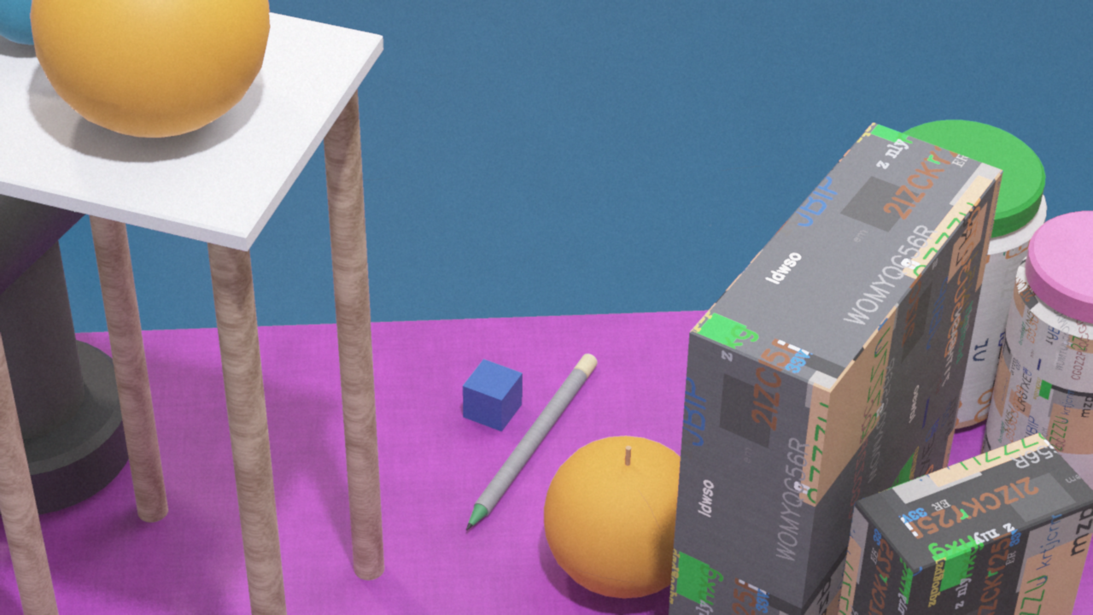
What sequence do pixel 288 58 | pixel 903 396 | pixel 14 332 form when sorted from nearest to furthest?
pixel 288 58 < pixel 903 396 < pixel 14 332

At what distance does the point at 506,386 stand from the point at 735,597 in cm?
22.0

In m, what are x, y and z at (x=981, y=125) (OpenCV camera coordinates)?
(0.208, -0.087, 1.064)

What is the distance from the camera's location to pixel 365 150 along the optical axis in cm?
232.6

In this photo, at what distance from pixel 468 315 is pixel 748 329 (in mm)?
1307

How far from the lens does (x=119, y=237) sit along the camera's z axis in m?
0.941

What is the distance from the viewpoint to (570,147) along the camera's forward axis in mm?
2334

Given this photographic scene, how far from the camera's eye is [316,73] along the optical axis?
0.825 meters

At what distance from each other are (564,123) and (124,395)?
139.9cm

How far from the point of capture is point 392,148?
233.0 cm

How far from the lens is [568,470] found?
39.47 inches

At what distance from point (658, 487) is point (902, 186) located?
0.180 meters

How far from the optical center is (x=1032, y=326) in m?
0.996

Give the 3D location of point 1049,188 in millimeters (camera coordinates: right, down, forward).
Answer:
(516, -122, 2292)

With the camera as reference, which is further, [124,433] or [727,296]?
[124,433]

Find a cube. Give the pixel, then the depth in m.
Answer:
(492, 395), 1.091 m

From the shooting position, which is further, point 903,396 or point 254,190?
point 903,396

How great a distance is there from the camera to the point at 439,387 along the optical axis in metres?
1.127
